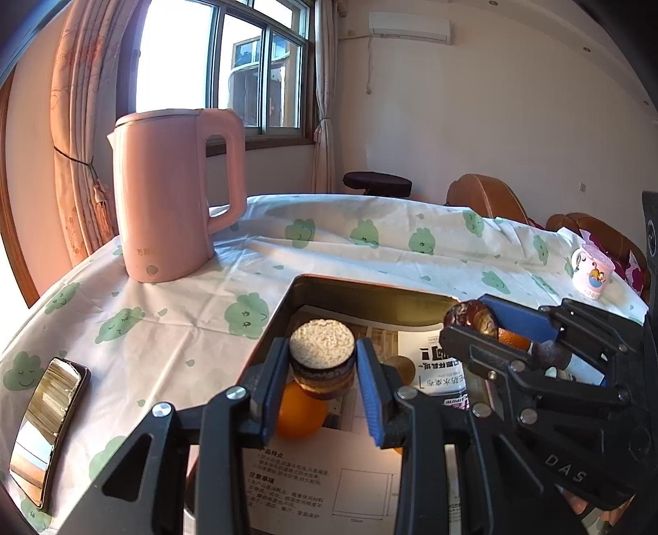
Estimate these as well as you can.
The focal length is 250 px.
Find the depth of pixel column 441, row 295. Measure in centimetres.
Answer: I'd estimate 20.0 centimetres.
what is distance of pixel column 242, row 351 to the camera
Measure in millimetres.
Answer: It's about 198 millimetres away.
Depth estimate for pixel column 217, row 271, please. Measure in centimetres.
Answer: 30.3 centimetres, roughly.
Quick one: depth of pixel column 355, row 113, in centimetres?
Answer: Looks like 209.3 centimetres.
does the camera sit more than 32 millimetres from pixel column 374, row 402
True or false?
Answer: True.
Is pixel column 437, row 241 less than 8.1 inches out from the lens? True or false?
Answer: False.
